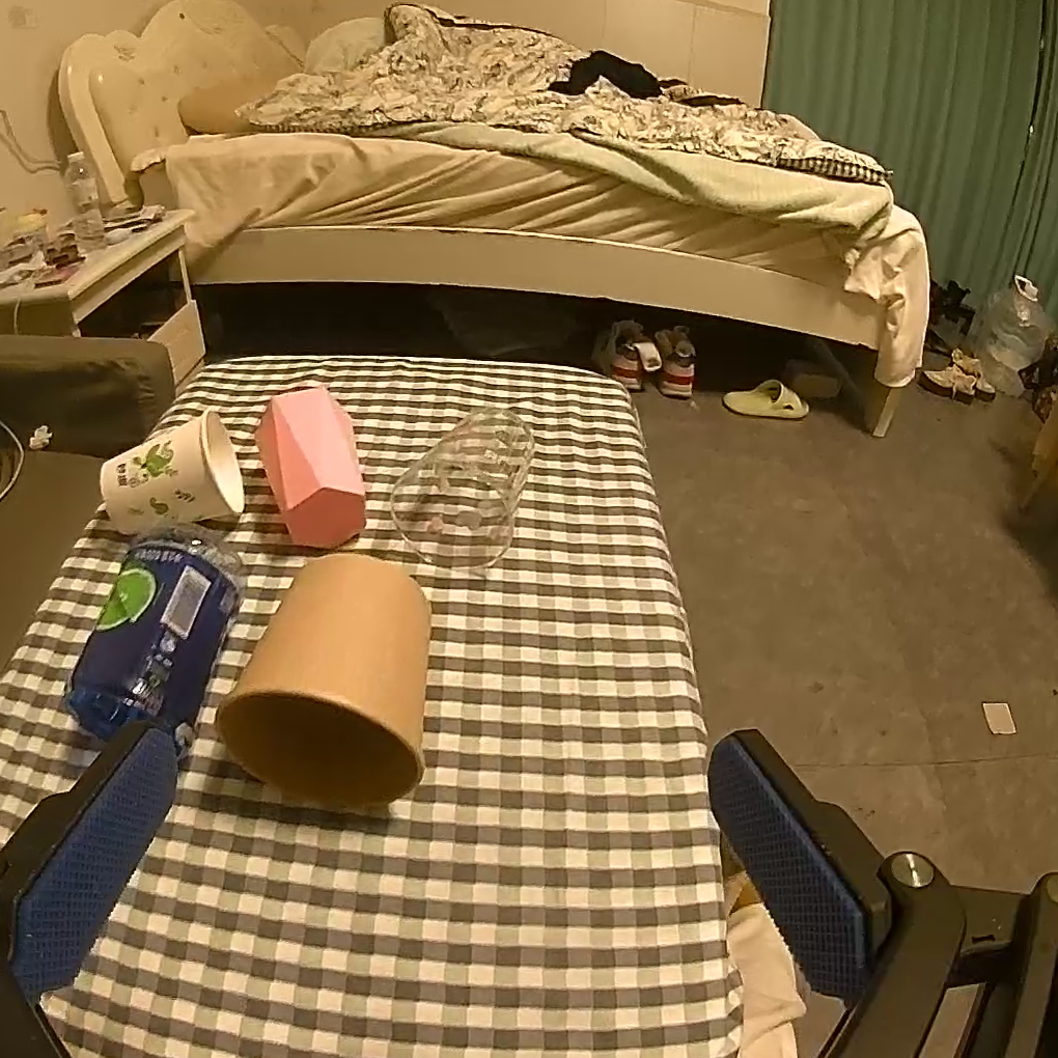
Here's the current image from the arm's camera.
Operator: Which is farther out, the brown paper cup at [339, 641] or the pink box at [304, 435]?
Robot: The pink box is further.
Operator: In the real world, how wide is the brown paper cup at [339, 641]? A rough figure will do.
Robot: Roughly 7 centimetres.
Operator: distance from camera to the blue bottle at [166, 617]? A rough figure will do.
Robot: I'd say 27 centimetres.
